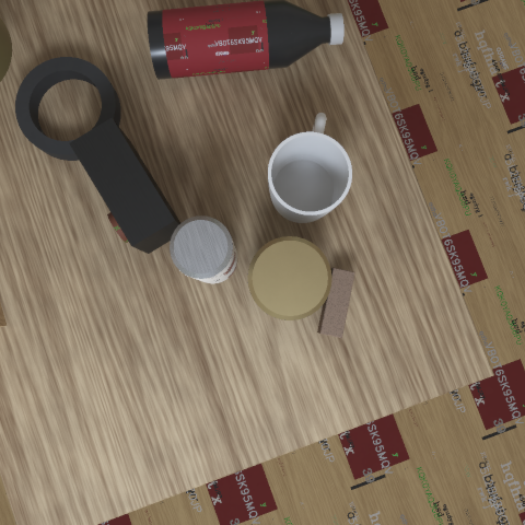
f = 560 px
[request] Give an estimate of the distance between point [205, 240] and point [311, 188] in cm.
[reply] 18
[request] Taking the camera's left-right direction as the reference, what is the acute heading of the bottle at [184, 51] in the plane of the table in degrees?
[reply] 6
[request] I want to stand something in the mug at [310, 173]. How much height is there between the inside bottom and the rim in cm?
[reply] 8
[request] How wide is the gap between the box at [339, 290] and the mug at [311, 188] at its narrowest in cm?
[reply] 5
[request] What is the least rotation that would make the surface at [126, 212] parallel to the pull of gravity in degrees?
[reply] 90
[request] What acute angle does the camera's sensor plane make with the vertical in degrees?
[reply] 86
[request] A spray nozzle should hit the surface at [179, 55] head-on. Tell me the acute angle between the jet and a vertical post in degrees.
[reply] 45
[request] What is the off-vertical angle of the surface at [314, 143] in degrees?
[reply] 2
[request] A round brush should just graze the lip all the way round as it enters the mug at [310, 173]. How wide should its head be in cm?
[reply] 7
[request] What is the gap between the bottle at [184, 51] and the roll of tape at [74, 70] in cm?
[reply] 5
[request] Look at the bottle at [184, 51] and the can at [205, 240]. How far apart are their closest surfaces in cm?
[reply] 16
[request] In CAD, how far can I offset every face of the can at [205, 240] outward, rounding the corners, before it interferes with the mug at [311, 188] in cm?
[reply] 6
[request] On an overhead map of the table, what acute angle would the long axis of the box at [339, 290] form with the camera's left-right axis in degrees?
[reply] 78
